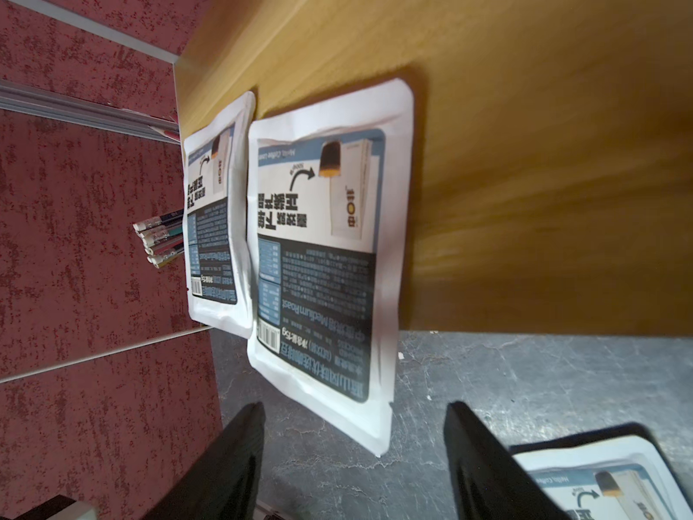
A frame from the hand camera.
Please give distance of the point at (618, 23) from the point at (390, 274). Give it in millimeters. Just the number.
82

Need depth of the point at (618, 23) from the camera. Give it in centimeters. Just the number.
6.4

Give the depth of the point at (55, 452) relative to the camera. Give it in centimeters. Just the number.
47.8

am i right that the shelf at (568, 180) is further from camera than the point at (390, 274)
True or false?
False

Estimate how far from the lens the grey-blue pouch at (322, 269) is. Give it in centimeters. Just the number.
12.3

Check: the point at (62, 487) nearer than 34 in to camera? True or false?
True

